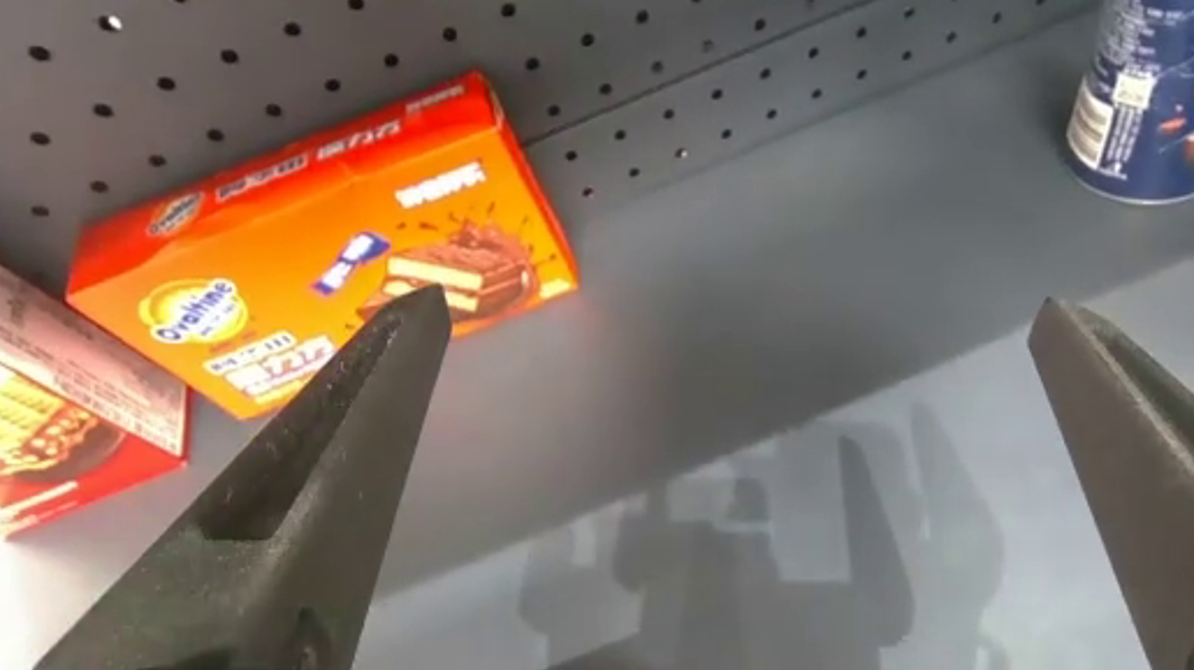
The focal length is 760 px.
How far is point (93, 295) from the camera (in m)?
0.288
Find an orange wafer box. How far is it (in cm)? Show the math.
Location: (233, 274)
Edges: (124, 340), (531, 178)
Size in pixels = sqrt((531 - 124)**2 + (340 - 178)**2) = 438 px
True size ~ 18.0 cm
Depth = focal length * true size / size in pixels = 760 * 18.0 / 438 = 31.2 cm
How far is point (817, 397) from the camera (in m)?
0.309
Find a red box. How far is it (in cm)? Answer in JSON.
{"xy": [59, 409], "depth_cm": 31.2}
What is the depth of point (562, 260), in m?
0.344
